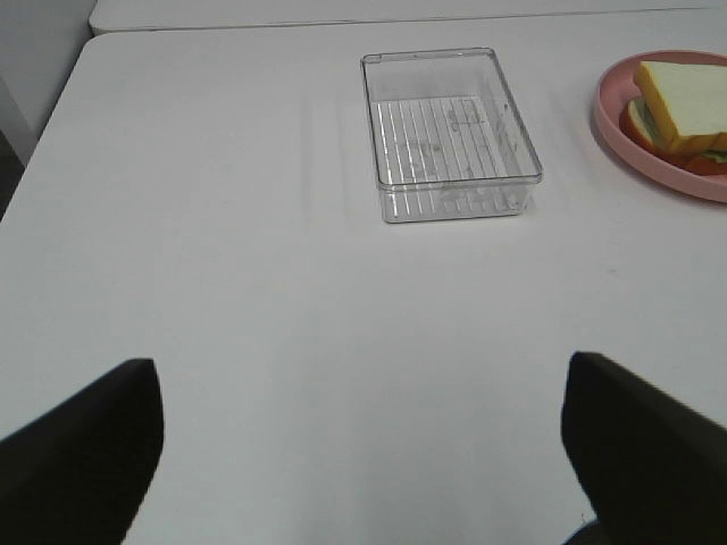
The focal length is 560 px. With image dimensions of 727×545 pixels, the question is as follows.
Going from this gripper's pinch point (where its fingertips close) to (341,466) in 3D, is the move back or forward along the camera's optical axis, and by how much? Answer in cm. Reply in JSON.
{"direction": "forward", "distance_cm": 22.8}

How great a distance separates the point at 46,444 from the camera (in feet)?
0.27

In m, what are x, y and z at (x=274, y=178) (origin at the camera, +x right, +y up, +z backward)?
(-0.080, 0.064, -0.518)

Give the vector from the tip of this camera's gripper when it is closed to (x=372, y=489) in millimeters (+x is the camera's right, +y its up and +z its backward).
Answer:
(6, -114, -218)

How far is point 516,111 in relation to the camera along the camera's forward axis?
19.45 inches

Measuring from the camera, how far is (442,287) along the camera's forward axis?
0.44m

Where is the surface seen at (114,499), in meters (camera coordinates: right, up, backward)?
(-0.043, -0.044, -0.099)

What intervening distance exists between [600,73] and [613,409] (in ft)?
1.98

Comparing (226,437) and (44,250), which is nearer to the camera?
(226,437)

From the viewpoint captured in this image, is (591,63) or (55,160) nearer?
(55,160)

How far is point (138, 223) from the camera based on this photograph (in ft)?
1.58

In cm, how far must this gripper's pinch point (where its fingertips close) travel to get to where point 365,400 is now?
26.5

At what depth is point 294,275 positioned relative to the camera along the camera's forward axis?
1.461ft

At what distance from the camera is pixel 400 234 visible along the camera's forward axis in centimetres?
47.3

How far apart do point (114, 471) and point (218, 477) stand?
0.885 ft

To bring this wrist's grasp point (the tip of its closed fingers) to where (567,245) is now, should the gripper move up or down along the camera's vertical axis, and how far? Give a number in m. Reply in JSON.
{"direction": "up", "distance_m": 0.033}

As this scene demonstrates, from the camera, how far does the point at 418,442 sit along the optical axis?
357 millimetres

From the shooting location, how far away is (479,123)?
0.57 metres

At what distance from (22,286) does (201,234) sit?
14.0 centimetres

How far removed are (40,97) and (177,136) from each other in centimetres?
16.4

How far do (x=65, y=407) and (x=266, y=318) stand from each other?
32.7 cm

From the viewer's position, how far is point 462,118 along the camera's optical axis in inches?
22.48

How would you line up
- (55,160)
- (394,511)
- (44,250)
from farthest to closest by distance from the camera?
(55,160), (44,250), (394,511)

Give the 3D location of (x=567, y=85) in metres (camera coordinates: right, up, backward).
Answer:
(0.221, 0.174, -0.605)

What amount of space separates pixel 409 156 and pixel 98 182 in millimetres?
289

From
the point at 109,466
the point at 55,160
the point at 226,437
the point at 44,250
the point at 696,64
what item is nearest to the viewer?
the point at 109,466
